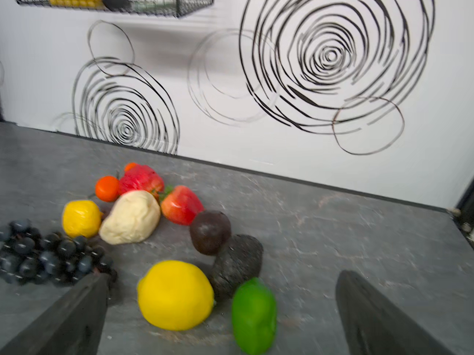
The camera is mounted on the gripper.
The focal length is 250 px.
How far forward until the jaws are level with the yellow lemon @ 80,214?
21.7 centimeters
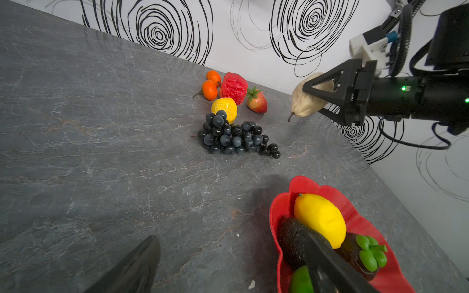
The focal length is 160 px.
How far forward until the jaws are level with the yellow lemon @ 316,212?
11.1 centimeters
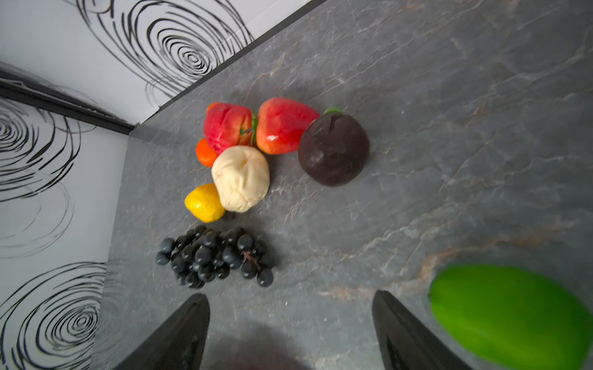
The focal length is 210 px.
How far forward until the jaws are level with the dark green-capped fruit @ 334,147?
9.7 centimeters
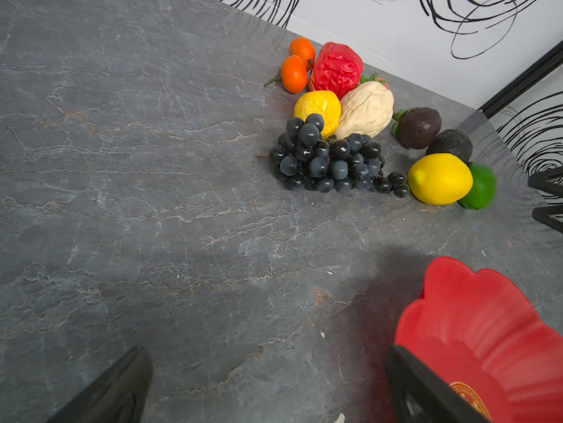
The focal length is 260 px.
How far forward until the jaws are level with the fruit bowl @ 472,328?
12.3 centimeters
